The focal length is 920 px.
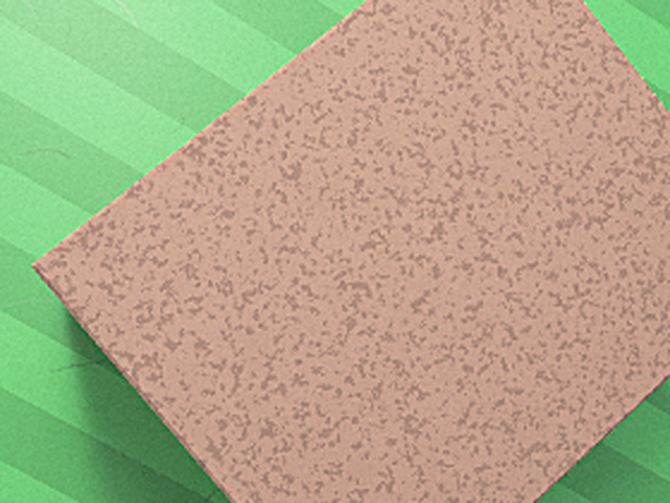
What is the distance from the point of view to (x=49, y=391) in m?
0.24

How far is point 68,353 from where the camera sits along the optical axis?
0.802ft

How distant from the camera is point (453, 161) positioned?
0.20 metres

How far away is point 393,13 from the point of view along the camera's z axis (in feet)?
0.65

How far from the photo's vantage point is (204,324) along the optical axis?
18.0 centimetres

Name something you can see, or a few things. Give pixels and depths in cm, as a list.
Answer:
- box (417, 274): 19.1 cm

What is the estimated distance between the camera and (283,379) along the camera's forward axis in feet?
0.60

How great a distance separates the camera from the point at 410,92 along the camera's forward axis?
0.20m

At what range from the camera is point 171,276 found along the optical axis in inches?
7.09
